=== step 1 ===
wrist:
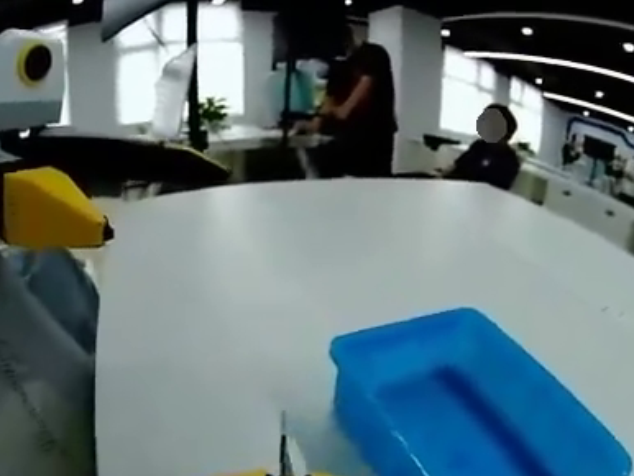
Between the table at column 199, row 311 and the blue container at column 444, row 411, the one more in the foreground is the blue container.
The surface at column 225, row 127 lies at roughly 305.4 cm from the camera.
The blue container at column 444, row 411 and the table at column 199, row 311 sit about 22.6 cm from each other.
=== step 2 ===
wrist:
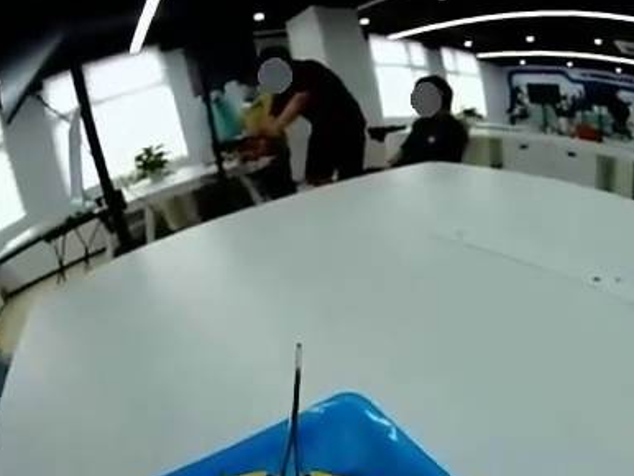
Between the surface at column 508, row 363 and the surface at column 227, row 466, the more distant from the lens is the surface at column 508, row 363.
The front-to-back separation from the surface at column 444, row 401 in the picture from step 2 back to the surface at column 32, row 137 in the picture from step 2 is 271.6 cm.
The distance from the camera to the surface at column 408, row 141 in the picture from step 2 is 196.8 cm.
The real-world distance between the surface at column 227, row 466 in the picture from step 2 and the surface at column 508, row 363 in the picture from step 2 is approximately 20.0 cm.
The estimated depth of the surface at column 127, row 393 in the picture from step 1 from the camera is 19.6 cm.
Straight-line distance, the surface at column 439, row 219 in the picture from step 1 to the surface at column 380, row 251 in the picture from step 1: 24.1 cm.
